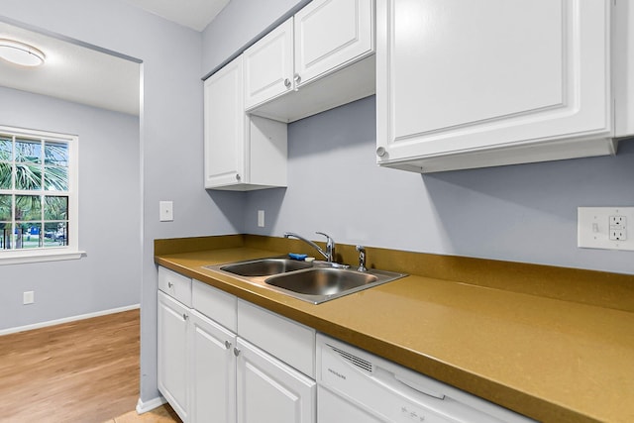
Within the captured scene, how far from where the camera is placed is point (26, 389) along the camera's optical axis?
2053 mm

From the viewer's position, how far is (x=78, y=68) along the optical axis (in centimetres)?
261

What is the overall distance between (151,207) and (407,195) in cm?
155

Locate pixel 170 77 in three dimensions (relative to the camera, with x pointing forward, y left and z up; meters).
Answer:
(2.01, 0.96, 0.88)

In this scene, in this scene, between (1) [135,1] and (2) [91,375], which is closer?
(1) [135,1]

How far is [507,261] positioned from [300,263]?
3.21 feet

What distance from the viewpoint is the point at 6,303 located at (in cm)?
299

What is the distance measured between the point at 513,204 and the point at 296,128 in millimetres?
1270

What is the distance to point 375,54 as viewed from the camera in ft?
3.56

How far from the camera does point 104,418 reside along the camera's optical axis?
5.82 ft

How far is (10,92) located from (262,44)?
10.1ft

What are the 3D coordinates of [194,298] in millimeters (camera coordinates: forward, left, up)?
(1495, 597, -425)

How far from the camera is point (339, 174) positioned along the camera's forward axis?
1.63m

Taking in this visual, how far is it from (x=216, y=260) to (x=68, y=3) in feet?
5.27

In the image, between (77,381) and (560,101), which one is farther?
(77,381)

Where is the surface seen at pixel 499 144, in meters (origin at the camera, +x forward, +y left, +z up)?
(0.79, -0.47, 0.17)

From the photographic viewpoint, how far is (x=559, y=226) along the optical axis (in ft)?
3.13

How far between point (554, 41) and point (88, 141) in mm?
4191

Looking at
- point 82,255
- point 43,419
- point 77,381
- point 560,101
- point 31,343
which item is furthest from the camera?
point 82,255

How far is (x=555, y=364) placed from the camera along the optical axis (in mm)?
567

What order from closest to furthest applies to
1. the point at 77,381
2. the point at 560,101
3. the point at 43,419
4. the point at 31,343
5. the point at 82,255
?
the point at 560,101, the point at 43,419, the point at 77,381, the point at 31,343, the point at 82,255

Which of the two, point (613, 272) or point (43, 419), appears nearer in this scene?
point (613, 272)

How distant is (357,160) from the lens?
1.53m
